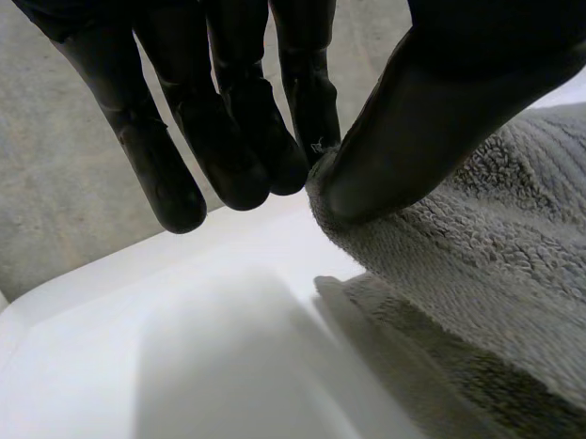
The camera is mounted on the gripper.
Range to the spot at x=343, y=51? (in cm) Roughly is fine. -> It's 54 cm away.
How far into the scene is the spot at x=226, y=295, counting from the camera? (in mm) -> 265 mm from the camera.
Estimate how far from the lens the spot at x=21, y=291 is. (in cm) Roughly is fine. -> Somewhere near 46 cm.
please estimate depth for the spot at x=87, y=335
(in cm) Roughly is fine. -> The spot at x=87, y=335 sits about 28 cm away.
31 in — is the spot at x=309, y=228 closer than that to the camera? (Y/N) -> Y
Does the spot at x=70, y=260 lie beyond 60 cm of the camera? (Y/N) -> N
